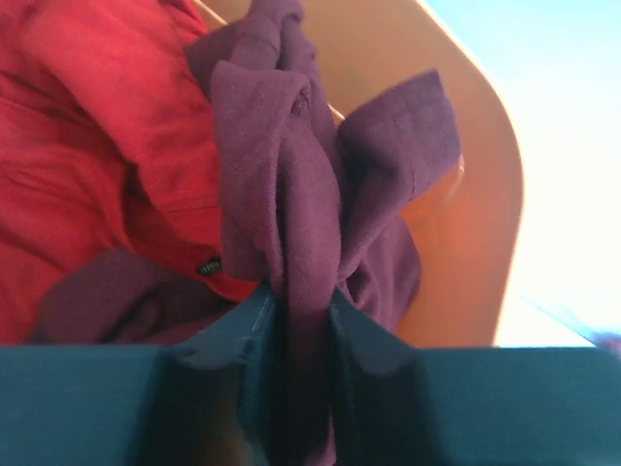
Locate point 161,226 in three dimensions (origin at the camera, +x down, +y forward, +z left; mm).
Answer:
(-6, 222, 83)

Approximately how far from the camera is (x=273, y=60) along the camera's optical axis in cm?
14.5

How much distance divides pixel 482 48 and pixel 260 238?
0.711 ft

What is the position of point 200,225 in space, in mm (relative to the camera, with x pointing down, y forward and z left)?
(-6, 204, 55)

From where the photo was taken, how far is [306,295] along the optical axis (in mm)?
109

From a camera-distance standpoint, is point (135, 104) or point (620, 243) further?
point (620, 243)

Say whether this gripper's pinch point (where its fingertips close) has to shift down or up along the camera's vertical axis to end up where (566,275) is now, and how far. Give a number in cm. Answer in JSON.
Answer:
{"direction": "down", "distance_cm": 3.2}

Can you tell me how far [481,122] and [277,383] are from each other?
0.704ft

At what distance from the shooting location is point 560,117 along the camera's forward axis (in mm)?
269

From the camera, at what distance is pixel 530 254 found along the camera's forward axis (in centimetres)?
46.7

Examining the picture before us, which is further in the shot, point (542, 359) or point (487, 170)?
point (487, 170)

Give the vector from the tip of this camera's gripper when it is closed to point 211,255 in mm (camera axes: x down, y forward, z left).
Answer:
(-7, 74, 53)

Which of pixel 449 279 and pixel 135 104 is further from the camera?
pixel 449 279

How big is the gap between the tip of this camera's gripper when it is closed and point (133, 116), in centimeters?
12.1

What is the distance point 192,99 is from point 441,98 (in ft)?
0.42

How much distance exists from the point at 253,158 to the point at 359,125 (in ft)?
0.15

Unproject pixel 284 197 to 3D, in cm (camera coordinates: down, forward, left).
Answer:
(-1.2, 11.6, 0.5)

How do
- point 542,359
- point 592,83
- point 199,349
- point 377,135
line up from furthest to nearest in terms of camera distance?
point 592,83 > point 377,135 > point 199,349 > point 542,359

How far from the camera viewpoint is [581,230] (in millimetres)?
386

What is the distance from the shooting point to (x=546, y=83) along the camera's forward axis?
248 millimetres

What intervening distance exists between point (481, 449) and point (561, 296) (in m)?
0.64

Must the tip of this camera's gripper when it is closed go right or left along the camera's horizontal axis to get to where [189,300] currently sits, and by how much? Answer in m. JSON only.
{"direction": "left", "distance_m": 0.062}

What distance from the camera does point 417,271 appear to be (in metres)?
0.26

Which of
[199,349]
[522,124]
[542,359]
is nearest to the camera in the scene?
[542,359]

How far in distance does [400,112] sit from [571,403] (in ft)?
0.40

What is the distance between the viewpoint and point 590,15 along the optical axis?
8.00 inches

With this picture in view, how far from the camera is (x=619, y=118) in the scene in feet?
0.83
